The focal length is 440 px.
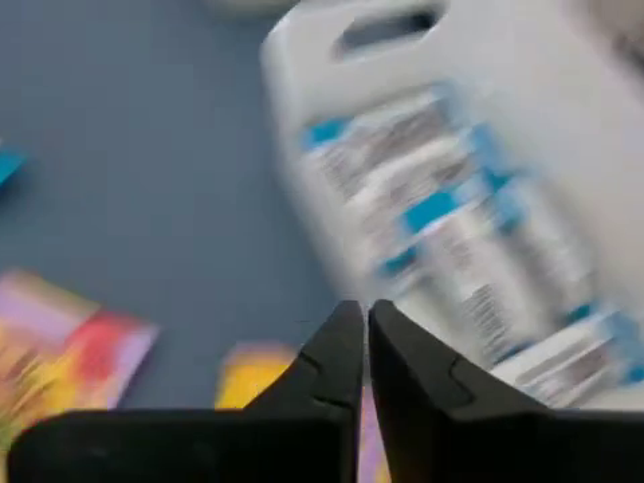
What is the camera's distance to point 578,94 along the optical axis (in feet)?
0.629

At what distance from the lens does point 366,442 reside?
0.178 m

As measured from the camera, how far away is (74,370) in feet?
0.578

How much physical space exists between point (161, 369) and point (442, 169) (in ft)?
0.519

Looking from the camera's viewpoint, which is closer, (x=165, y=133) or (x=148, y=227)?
(x=148, y=227)

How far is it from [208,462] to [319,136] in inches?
7.84

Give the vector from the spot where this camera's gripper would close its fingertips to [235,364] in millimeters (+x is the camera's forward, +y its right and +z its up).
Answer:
(82, -49, -34)

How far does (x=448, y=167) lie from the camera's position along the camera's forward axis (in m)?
0.214

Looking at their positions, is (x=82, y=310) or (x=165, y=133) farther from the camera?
(x=165, y=133)

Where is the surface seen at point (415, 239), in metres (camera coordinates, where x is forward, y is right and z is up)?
(0.190, 0.041, 0.001)

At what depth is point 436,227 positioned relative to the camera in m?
0.192

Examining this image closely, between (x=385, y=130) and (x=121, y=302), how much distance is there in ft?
0.503

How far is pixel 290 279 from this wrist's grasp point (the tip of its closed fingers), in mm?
104

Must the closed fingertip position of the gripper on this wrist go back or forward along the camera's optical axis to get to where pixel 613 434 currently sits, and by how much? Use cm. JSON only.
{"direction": "back", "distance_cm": 7.4}

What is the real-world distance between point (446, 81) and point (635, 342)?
158 mm

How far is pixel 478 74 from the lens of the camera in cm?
23.3

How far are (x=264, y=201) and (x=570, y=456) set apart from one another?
7.84 inches

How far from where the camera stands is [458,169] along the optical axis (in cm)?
21.2

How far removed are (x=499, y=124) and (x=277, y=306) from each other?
0.156 metres

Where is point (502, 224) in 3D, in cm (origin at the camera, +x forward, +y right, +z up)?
(20.0, 8.3, 0.8)

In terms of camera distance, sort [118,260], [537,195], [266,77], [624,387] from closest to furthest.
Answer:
1. [624,387]
2. [118,260]
3. [537,195]
4. [266,77]

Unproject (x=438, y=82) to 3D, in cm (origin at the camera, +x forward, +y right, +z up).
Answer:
(23.8, 6.4, 8.7)

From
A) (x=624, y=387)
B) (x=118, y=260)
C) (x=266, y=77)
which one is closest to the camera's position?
(x=624, y=387)

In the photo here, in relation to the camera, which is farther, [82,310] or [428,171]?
[428,171]

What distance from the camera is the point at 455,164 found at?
0.707 feet

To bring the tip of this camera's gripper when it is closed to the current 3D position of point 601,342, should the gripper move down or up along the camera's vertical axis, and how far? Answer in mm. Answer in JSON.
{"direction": "down", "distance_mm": 25}

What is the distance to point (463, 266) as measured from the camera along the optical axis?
0.190 m
